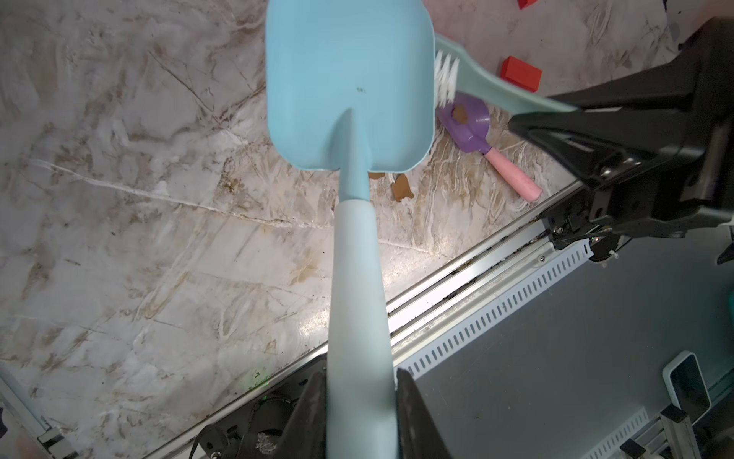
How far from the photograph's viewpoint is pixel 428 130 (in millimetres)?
120

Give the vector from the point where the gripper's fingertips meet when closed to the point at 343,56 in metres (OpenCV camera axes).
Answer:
(-0.009, -0.129, 0.023)

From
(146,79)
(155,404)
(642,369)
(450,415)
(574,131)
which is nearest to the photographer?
(574,131)

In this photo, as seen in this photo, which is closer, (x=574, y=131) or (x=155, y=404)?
(x=574, y=131)

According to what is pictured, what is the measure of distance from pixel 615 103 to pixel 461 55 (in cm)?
9.3

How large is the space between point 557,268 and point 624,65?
1.129 feet

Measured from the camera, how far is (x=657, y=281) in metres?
0.499

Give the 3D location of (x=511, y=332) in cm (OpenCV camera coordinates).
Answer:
(25.6, 15.0, 44.2)

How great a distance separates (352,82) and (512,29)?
1.414 feet

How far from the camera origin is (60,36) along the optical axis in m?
0.290

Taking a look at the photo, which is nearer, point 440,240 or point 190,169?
point 190,169

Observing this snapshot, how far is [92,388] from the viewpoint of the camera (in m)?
0.327

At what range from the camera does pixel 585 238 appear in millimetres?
444

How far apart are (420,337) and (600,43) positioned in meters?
0.544

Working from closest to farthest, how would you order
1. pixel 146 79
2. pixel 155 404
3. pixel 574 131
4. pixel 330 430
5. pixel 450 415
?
pixel 330 430 → pixel 574 131 → pixel 146 79 → pixel 155 404 → pixel 450 415

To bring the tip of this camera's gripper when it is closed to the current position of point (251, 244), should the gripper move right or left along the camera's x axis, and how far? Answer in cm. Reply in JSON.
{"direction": "left", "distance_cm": 15.0}

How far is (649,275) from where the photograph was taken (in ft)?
1.620

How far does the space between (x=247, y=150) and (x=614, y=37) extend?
2.020 ft

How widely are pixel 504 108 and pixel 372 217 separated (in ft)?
0.440

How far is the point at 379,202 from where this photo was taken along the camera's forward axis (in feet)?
1.241

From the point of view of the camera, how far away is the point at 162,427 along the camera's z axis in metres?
0.347

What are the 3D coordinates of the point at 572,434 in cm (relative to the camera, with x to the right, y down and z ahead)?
(40.1, 34.8, 49.0)

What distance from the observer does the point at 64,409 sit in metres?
0.323

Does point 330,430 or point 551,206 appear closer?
point 330,430

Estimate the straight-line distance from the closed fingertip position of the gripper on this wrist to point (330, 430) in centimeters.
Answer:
2.4

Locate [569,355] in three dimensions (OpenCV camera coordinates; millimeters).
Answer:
(380, 198, 472)

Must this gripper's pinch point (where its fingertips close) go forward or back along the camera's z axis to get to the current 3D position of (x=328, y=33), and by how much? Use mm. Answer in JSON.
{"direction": "forward", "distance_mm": 21}
